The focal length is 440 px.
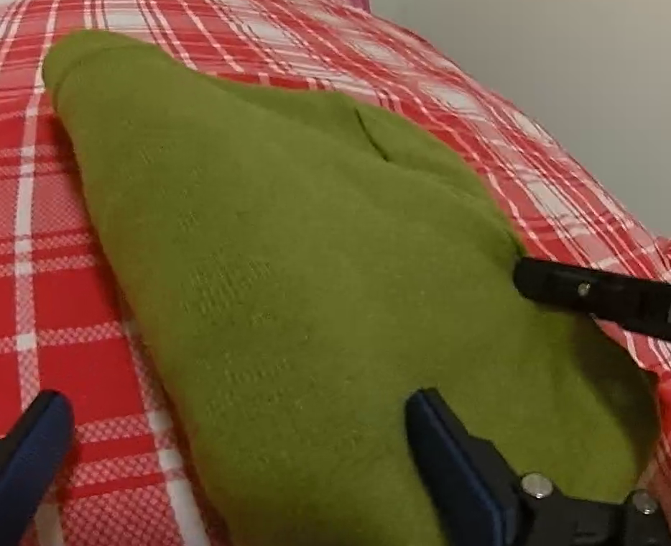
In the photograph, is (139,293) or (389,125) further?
(389,125)

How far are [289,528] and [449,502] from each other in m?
0.036

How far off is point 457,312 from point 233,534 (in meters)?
0.112

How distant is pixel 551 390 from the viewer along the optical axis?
0.538 ft

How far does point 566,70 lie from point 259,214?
1552mm

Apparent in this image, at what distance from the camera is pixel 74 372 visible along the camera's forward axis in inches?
4.90

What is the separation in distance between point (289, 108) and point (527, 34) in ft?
5.056

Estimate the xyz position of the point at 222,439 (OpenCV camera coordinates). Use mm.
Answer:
(-25, 39, 95)

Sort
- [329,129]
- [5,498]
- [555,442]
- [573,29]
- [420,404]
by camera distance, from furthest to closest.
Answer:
1. [573,29]
2. [329,129]
3. [555,442]
4. [420,404]
5. [5,498]

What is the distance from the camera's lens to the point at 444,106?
0.432 metres

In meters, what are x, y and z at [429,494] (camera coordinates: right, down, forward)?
(0.025, 0.052, 0.094)

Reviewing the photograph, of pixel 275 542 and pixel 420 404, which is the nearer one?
pixel 275 542

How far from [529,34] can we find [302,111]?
153.5 centimetres

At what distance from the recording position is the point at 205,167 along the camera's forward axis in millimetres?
133

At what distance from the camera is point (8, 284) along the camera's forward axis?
0.439ft

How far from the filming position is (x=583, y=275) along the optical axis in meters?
0.174

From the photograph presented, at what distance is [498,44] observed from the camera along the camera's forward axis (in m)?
1.441

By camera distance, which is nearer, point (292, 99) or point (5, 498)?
point (5, 498)

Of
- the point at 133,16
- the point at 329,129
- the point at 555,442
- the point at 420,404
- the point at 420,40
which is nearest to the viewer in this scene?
the point at 420,404

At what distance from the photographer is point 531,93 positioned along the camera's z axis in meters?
1.389

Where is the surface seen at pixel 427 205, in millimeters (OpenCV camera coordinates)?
(43, -30, 197)

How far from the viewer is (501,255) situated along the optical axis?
0.201m

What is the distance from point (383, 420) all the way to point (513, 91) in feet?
5.457
